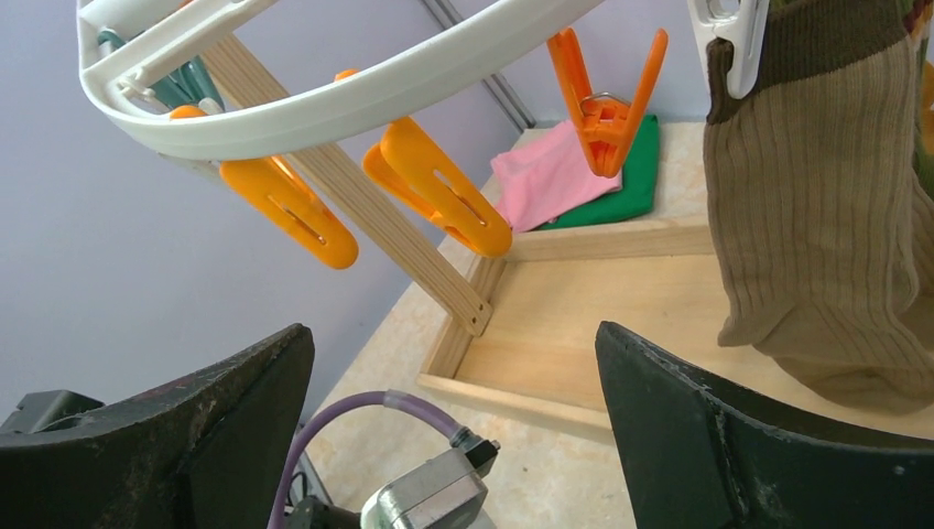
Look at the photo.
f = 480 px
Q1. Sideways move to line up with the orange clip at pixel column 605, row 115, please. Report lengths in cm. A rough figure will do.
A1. right: 5

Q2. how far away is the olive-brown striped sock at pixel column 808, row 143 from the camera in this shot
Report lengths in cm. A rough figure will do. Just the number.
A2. 20

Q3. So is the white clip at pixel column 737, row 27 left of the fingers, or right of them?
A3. right

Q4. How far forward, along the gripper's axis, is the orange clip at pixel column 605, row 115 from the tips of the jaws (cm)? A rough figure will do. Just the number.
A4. 7

